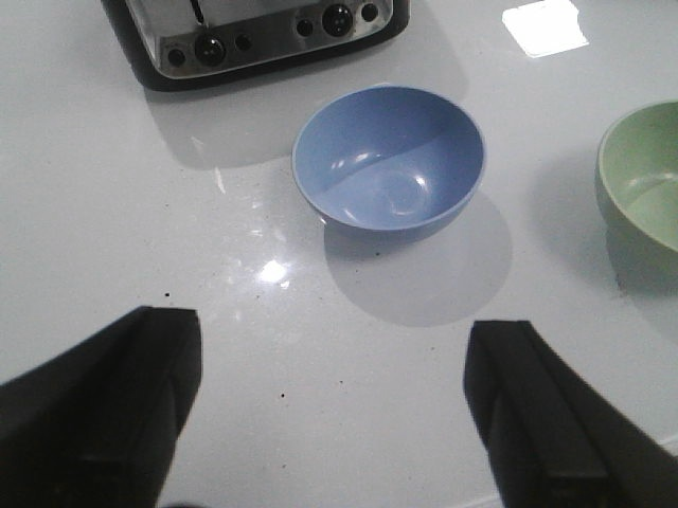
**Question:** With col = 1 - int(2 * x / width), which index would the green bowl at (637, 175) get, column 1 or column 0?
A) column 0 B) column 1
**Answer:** A

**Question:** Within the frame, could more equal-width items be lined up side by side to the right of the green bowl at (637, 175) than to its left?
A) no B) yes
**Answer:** A

